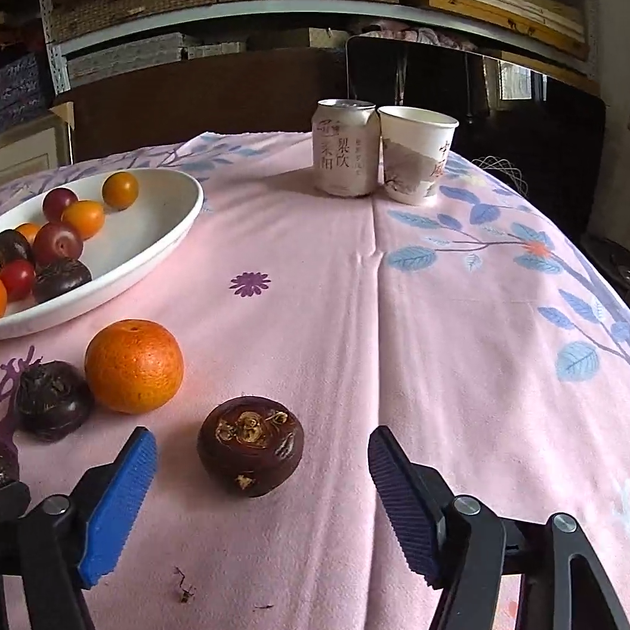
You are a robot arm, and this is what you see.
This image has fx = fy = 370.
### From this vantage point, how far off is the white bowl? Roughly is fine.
Looks like 29cm.

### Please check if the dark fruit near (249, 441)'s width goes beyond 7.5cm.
No

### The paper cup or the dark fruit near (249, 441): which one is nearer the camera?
Pretty sure it's the dark fruit.

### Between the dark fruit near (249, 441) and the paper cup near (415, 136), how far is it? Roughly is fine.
I'd say 27cm.

